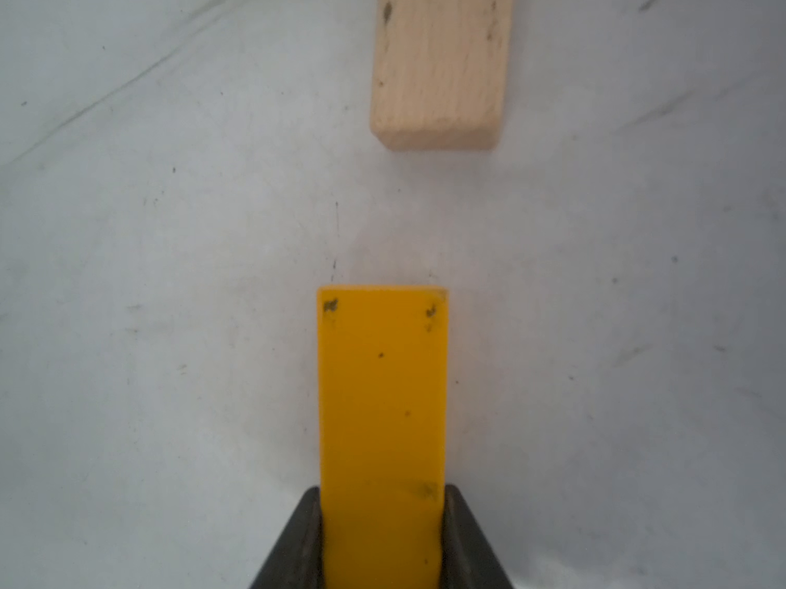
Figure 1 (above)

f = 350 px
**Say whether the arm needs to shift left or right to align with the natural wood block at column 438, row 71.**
right

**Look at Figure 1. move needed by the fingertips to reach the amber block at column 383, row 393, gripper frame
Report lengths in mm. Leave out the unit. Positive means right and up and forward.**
[+0, +36, +0]

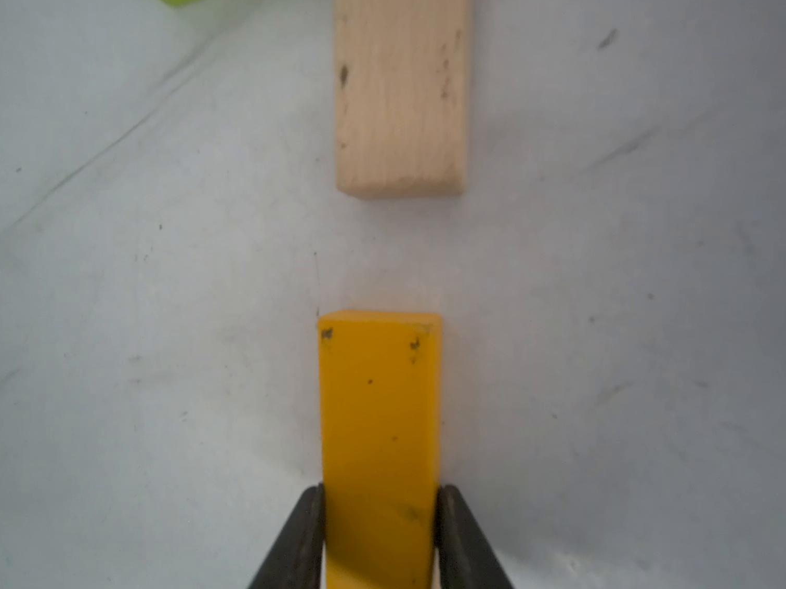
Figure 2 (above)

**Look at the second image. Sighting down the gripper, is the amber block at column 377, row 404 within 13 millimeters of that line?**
No.

